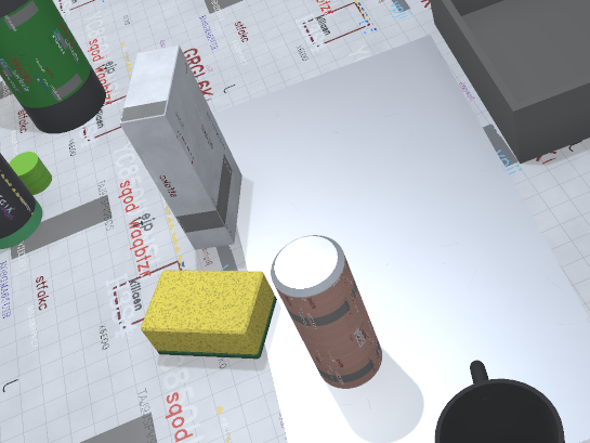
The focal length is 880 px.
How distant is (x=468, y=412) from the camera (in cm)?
55.9

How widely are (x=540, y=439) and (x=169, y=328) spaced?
0.310m

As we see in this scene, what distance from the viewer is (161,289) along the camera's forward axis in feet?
2.483

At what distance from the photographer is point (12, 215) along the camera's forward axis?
88.5 centimetres

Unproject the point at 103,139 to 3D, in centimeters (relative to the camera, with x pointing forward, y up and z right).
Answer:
(97.9, 9.0, -20.8)

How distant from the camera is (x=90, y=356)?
30.95 inches

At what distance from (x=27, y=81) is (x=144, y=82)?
26.7 cm

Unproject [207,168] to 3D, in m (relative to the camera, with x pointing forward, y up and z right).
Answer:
(0.781, 0.046, -0.076)

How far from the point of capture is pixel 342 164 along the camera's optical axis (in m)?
0.851

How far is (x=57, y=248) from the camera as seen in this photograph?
2.909ft

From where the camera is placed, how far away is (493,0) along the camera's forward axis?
3.066 ft

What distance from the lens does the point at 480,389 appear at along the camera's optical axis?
546 millimetres

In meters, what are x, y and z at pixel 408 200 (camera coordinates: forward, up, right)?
(0.797, 0.019, 0.103)

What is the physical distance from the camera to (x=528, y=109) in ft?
2.438
